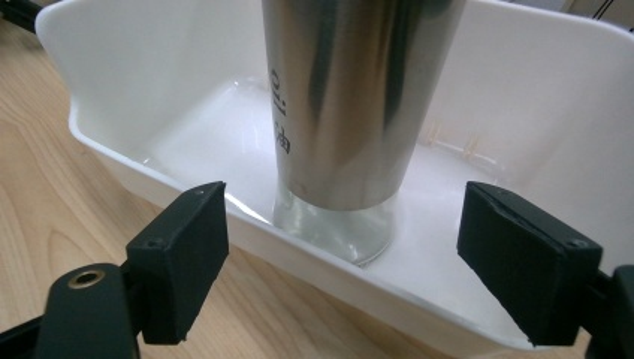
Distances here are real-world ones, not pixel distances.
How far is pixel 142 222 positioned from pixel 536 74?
0.223 metres

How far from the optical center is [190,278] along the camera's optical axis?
72 mm

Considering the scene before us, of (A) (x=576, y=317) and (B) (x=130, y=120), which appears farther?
(B) (x=130, y=120)

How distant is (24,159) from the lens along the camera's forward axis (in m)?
0.206

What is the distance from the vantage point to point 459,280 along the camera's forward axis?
0.161 m

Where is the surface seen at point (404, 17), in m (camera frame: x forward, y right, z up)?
(0.074, 0.020, 0.037)

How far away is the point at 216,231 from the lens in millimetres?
86

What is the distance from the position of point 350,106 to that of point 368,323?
10.5 centimetres

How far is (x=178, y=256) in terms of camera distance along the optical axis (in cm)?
6.6

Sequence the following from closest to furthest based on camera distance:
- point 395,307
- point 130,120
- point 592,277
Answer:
1. point 592,277
2. point 395,307
3. point 130,120

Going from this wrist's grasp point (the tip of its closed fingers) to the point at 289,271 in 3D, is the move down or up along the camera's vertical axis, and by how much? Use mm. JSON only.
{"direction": "down", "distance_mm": 37}

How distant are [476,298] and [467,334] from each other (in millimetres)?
57

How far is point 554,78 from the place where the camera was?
0.527 feet

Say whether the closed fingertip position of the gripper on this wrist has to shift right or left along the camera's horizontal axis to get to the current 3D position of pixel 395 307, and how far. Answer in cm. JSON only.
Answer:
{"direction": "right", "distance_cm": 2.0}

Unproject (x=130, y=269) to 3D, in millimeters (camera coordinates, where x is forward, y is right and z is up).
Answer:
(63, -36, -18)

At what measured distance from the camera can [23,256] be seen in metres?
0.164

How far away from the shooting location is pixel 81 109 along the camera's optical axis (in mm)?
156

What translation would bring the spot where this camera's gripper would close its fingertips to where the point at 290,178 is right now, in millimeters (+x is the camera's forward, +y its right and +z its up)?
(13, -19, 7)

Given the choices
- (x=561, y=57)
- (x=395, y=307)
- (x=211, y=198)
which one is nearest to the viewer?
(x=211, y=198)

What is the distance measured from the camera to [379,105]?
9.2 centimetres

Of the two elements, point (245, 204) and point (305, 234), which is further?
point (245, 204)

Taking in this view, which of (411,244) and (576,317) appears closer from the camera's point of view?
(576,317)

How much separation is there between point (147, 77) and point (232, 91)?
0.072m

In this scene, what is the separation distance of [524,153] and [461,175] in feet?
0.120

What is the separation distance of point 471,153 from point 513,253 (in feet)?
0.495

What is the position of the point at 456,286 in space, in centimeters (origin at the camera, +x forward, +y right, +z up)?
(15.9, 6.9, -5.3)

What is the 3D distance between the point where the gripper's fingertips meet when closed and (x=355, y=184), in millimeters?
8
